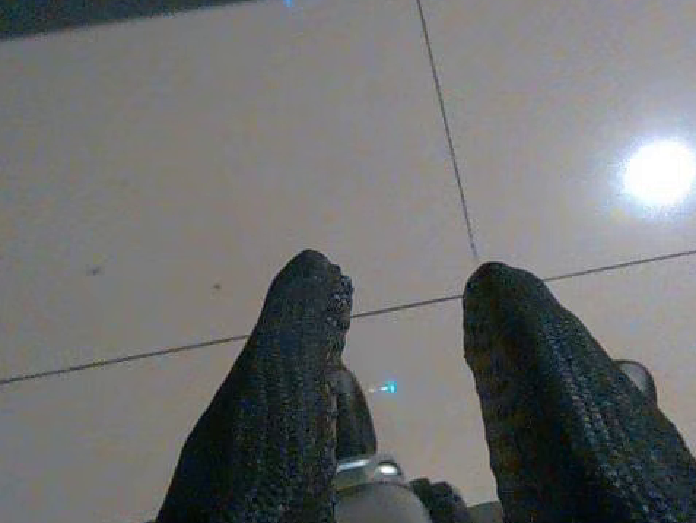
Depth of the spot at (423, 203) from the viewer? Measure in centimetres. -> 63.0 cm
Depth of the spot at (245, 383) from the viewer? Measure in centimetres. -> 6.9 cm
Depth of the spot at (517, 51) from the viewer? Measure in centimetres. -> 64.8 cm
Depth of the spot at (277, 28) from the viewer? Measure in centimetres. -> 64.3 cm
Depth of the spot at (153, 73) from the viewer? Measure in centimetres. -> 63.5 cm
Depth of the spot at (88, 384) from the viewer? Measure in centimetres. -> 60.3 cm
